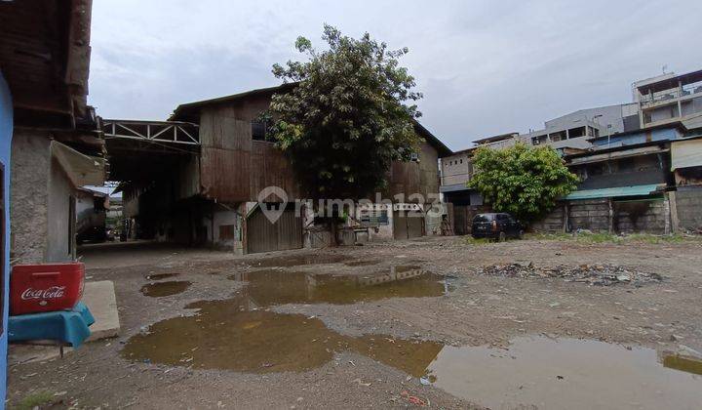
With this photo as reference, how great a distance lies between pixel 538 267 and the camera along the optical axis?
936 centimetres

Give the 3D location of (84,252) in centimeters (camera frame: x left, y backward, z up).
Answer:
(1467, -1958, -260)

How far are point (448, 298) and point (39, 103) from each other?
648 centimetres

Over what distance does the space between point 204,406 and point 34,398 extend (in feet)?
5.24

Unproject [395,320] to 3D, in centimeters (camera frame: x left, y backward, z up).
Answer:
(-69, -550, -179)

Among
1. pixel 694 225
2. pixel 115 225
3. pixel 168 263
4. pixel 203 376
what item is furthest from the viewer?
pixel 115 225

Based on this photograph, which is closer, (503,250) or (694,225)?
(503,250)

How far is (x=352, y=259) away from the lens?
1365cm

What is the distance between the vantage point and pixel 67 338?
3.20 meters

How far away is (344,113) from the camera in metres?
15.6

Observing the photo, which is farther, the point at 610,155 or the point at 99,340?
the point at 610,155

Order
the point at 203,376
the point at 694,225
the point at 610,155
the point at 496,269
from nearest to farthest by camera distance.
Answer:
1. the point at 203,376
2. the point at 496,269
3. the point at 694,225
4. the point at 610,155

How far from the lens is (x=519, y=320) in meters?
5.28

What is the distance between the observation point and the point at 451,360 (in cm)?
401

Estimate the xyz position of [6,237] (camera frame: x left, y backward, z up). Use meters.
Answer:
(2.47, -2.55, -0.23)

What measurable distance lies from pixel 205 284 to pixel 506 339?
24.1 ft

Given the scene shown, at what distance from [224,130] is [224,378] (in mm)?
14015

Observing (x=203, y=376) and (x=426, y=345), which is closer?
(x=203, y=376)

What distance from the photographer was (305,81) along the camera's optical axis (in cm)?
1597

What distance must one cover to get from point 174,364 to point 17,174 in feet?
12.4

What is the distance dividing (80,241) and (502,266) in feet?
107

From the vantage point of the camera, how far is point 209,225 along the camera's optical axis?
20094mm

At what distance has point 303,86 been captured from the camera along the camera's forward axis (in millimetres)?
15945
